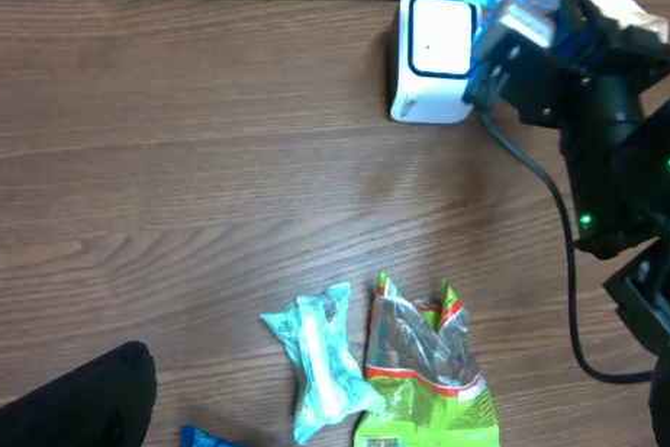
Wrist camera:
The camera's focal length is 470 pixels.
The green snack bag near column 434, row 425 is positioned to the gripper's right.
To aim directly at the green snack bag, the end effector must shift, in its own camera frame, down.
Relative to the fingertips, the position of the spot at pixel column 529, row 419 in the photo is lower.
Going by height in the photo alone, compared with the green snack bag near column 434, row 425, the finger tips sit higher.
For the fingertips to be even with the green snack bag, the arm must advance 224 millimeters.
